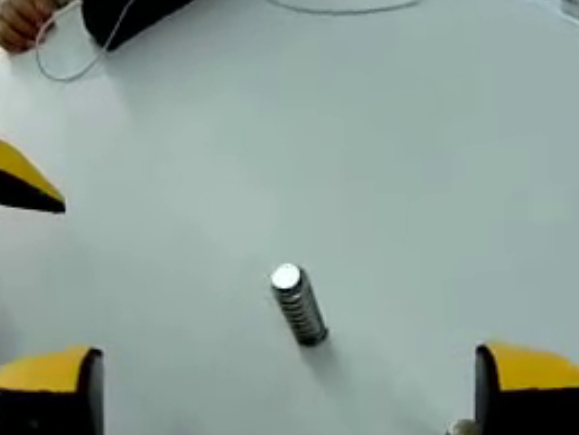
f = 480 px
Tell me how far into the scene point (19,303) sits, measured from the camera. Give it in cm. Approximately 27.0 cm.
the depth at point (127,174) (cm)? About 32.6 cm.
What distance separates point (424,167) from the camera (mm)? Around 274 mm.
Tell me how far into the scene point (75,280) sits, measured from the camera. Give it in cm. Around 27.4 cm.
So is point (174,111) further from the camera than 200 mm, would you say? yes
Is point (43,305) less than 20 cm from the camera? no
